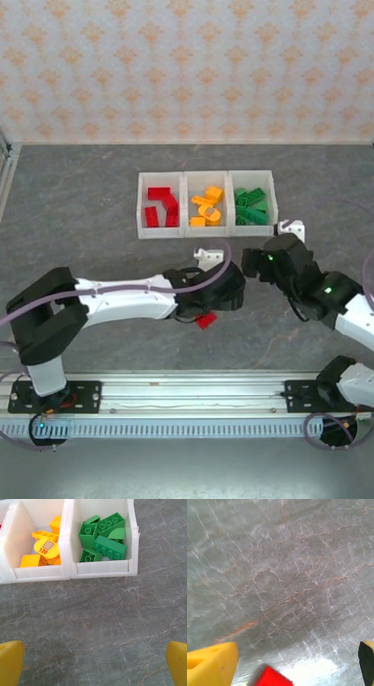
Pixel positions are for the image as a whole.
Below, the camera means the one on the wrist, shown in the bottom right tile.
gripper lateral delta to the glossy red lego seen at (x=270, y=679): Left: 0.023m
the glossy red lego seen at (x=270, y=679) along-axis offset from the jaw tips: 0.020m
Cam view up-or-down from the gripper's centerline for the glossy red lego seen at (x=270, y=679): Down
